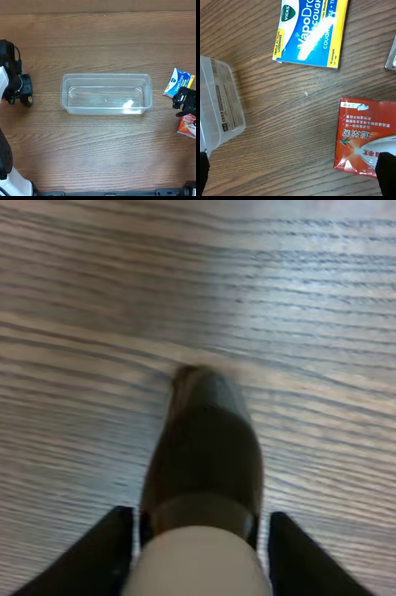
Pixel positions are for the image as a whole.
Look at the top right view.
The TCP must translate sideways to align with the red box at column 370, row 135, by 8.9 centimeters to the right.
The remaining forward travel before the fingers are even with the red box at column 370, row 135 is 8.9 centimeters.
